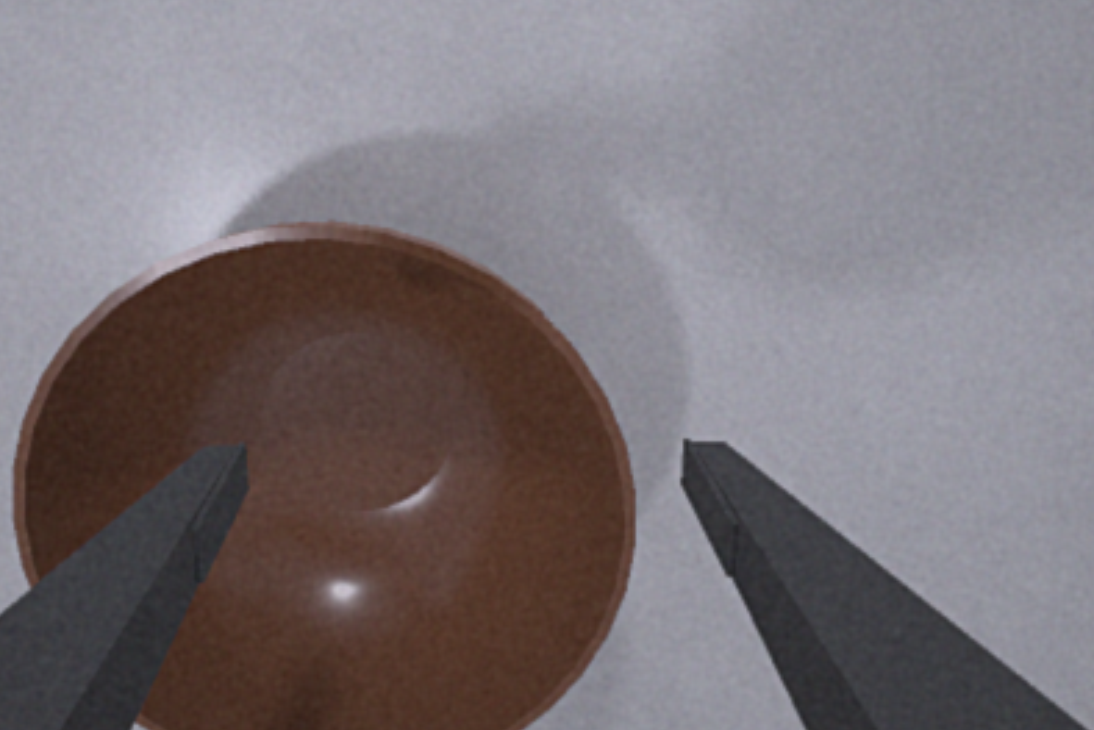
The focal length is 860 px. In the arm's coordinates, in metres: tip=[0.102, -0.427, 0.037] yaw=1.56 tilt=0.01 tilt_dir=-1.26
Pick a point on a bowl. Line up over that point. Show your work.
Bowl: at (367, 503)
Where the gripper would land: (467, 321)
Offset right in the image ≈ -0.033 m
Offset up in the image ≈ -0.065 m
Image right, in the arm's axes = (cos(yaw), sin(yaw)) = (cos(1.56), sin(1.56)) = (0.011, 1.000)
Image up, in the arm's axes = (-sin(yaw), cos(yaw)) = (-1.000, 0.011)
Move = offset right × image right + offset up × image up = -0.033 × (0.011, 1.000) + (-0.065) × (-1.000, 0.011) = (0.065, -0.034) m
Target = tip + move = (0.102, -0.427) + (0.065, -0.034) = (0.167, -0.461) m
Length of the move = √(0.065² + (-0.034)²) = 0.073 m
Lined up before the move (within 0.02 m)? 0.073 ≥ 0.02, so no
